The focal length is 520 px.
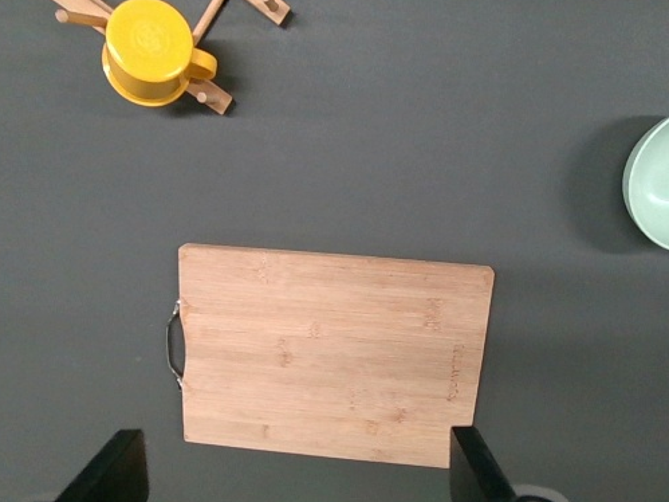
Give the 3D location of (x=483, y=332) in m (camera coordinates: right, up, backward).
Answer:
(0.157, -0.086, -0.546)

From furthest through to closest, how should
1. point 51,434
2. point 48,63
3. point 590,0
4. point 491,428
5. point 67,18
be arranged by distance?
point 51,434
point 491,428
point 48,63
point 590,0
point 67,18

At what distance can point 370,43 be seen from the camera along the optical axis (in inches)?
19.75

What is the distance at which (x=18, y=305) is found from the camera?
0.59 meters

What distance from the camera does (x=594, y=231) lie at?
1.725ft

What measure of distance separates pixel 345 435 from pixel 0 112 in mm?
511

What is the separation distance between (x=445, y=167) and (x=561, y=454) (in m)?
0.35

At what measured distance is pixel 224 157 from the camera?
53.8 centimetres

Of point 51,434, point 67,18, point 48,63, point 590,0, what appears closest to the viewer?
point 67,18

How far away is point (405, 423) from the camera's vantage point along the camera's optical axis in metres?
0.58

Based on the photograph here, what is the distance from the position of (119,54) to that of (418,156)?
0.930 ft

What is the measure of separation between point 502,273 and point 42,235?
50.2 centimetres

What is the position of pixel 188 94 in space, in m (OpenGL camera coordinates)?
(-0.147, 0.157, -0.525)

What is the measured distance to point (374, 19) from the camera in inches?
19.56

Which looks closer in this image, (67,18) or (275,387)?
(67,18)

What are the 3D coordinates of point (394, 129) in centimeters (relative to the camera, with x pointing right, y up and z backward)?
(6.0, 12.0, -51.8)

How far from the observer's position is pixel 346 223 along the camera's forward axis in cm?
54.3

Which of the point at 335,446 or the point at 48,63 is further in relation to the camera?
the point at 335,446

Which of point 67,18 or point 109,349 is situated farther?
point 109,349

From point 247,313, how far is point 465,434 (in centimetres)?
44.3

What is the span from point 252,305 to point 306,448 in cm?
18.4

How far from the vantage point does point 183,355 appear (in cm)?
59.1

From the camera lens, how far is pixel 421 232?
54.0 cm
